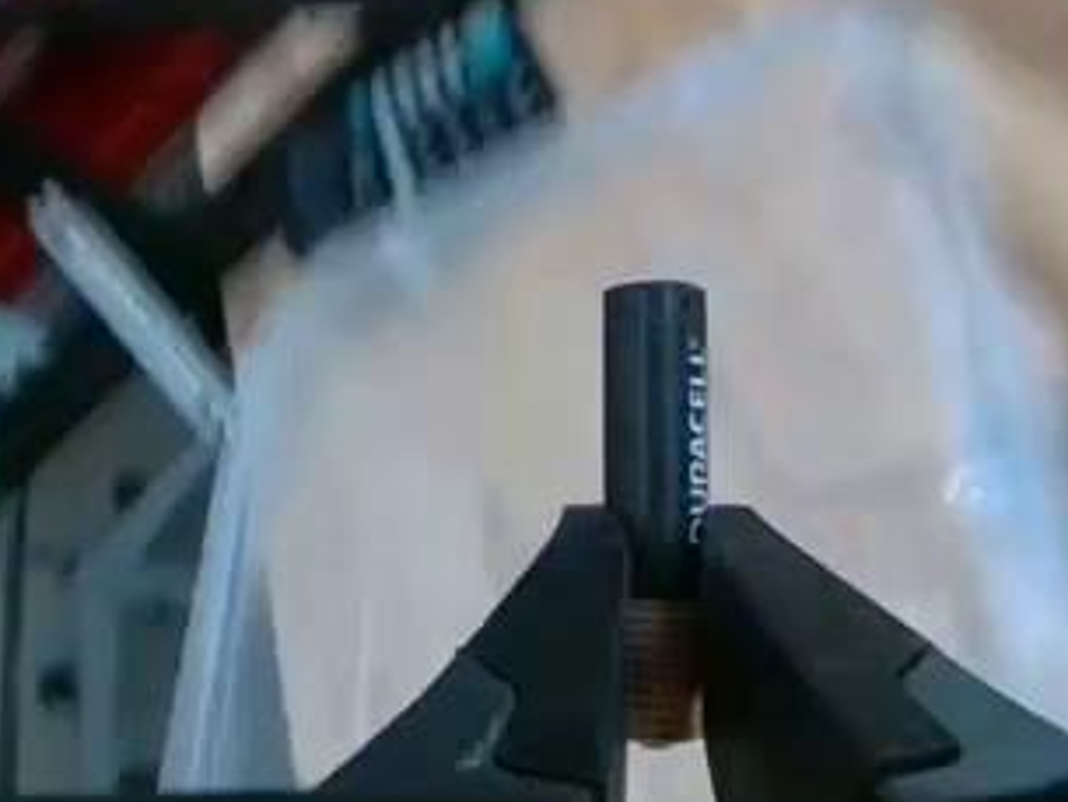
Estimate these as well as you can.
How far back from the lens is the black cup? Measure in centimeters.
The camera can't see the black cup from here.
Give a pixel on the dark battery, and its distance along the optical axis in centimeters.
(653, 415), 10.0cm
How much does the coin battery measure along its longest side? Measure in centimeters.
I don't see the coin battery anywhere in the frame.
